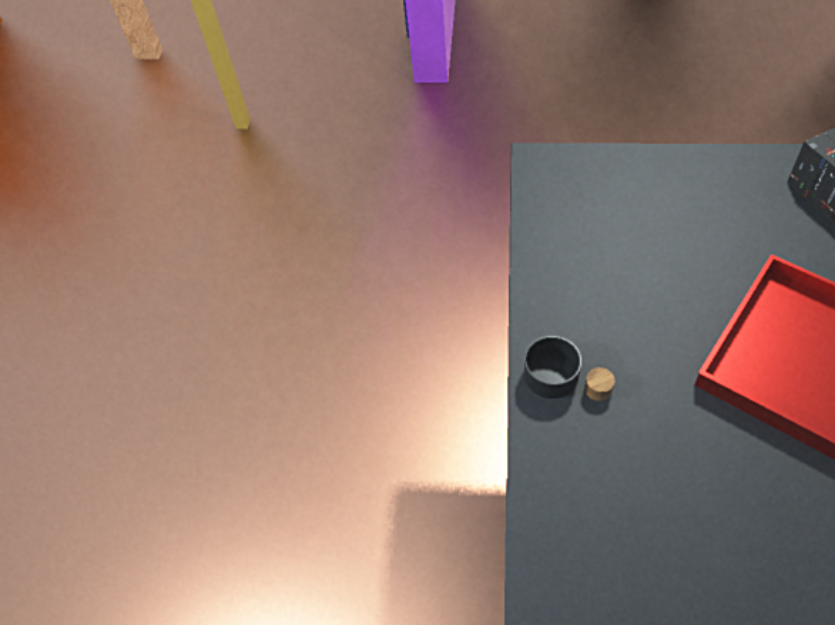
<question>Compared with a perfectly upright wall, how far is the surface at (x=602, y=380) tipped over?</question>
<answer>90°</answer>
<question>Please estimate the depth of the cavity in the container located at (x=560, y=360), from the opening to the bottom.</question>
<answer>3.8 centimeters</answer>
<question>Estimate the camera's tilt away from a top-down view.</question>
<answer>36°</answer>
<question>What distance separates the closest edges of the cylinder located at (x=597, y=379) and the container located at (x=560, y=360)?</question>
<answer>1.0 centimeters</answer>
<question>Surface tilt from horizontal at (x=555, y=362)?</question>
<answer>0°</answer>
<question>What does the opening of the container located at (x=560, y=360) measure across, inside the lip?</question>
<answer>7.4 centimeters</answer>
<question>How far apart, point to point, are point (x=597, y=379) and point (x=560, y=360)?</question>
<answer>6.8 centimeters</answer>
